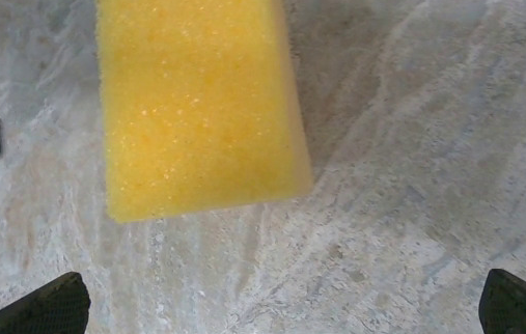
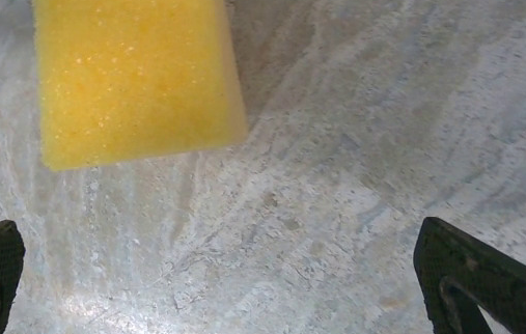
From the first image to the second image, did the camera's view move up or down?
down
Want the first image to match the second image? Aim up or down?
down
